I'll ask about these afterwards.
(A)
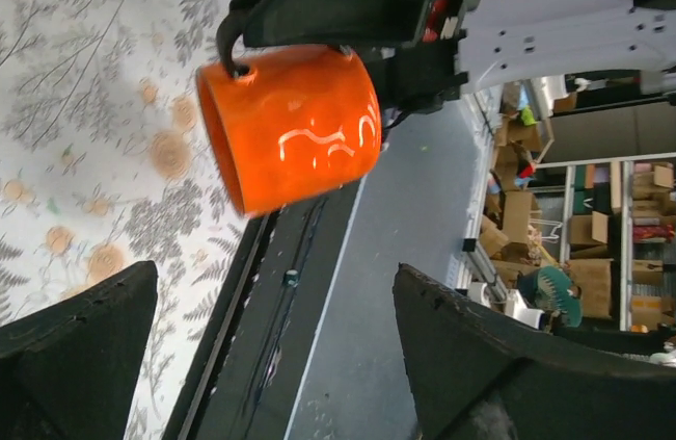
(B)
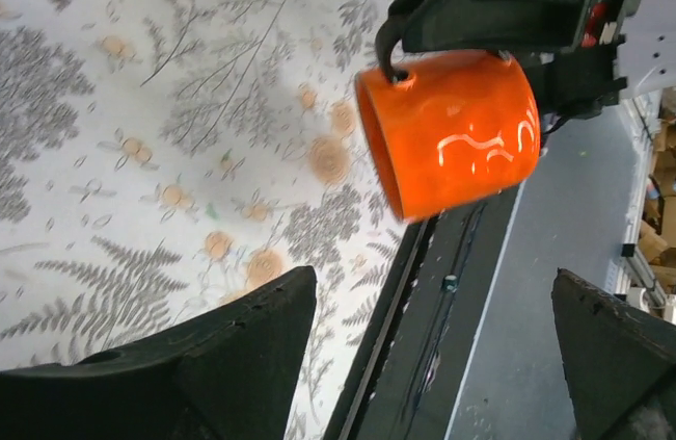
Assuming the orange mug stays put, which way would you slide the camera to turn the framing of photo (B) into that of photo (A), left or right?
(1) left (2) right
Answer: (2)
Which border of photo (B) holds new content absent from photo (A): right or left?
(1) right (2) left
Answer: (2)
